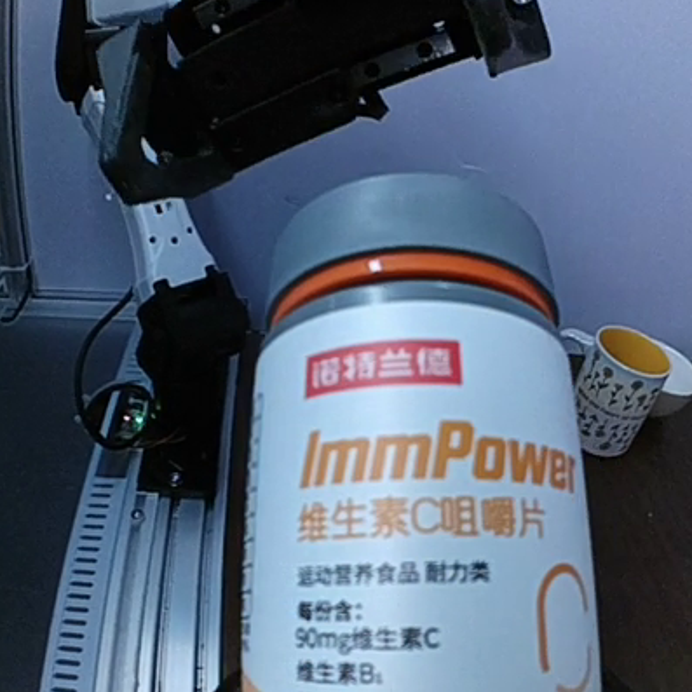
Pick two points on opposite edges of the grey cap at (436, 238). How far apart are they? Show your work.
Physical size ≈ 4.2 cm
Edges: (278, 246), (539, 234)
Size in the image = √((539 − 278)² + (246 − 234)²) = 261 px
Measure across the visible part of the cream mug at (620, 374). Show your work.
Physical size ≈ 12.2 cm
Edges: (611, 326), (632, 439)
Size in the image = √((632 − 611)² + (439 − 326)²) = 115 px
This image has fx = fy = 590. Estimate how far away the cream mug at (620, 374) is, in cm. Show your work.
Distance = focal length × physical size ÷ size in the image = 590 × 12.2 ÷ 115 = 62.6 cm
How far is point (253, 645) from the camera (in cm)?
6.7
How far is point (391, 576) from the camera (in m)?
0.061
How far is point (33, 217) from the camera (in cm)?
58.2
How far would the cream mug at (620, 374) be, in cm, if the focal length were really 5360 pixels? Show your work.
Distance = focal length × physical size ÷ size in the image = 5360 × 12.2 ÷ 115 = 568.6 cm
